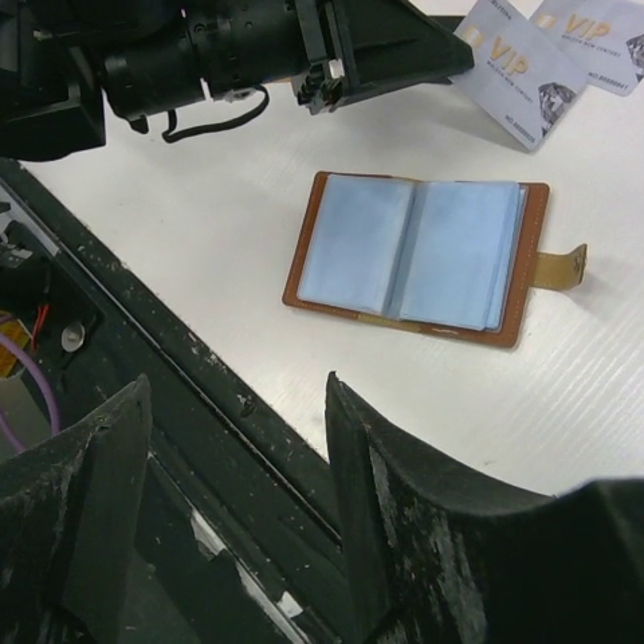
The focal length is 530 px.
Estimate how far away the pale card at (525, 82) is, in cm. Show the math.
Physical span ≈ 8.7 cm
Edge pixels: (460, 24), (563, 116)
Span in the image = √((563 − 460)² + (116 − 24)²) = 138 px
Distance from the camera = focal length × physical span ÷ span in the image = 530 × 8.7 ÷ 138 = 33.4 cm
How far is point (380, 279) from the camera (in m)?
0.352
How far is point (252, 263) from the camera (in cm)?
42.1
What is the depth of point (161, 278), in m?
0.466
